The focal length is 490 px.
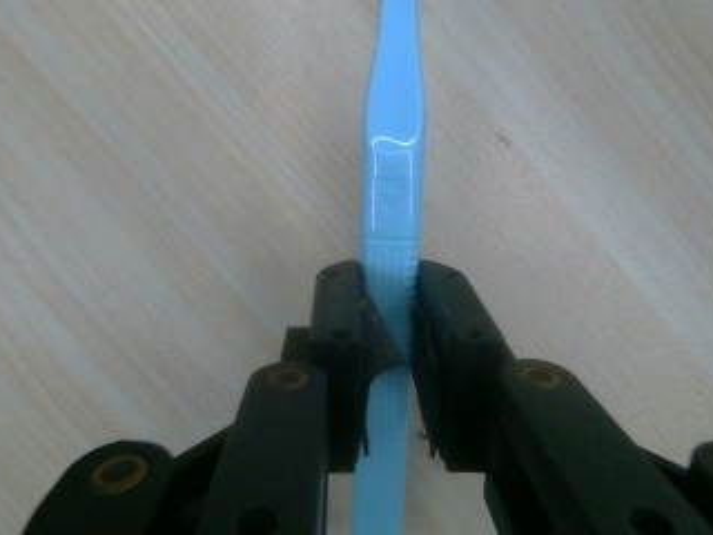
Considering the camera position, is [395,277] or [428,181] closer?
[395,277]

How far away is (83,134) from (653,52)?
0.147 metres

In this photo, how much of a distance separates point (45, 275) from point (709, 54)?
0.181 metres

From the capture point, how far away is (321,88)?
124 mm

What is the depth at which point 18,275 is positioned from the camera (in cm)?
13.1

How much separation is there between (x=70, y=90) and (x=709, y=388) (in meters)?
0.187

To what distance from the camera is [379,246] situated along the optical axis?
0.285ft

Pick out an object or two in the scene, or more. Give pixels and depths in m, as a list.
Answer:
- blue plastic toothbrush (384, 201): 0.084 m
- pale wood-grain worktop (92, 201): 0.128 m

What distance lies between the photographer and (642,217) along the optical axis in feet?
0.412

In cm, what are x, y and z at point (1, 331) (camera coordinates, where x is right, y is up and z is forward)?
(-10.1, -1.8, 13.3)

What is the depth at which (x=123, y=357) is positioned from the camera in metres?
0.133

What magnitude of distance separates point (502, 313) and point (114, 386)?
0.358 feet

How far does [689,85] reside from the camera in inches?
4.78

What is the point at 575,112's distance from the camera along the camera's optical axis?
0.123 metres

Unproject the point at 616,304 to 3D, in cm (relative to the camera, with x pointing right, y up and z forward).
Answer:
(6.8, -1.0, 12.8)

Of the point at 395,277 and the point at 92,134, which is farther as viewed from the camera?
the point at 92,134

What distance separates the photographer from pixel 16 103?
126mm
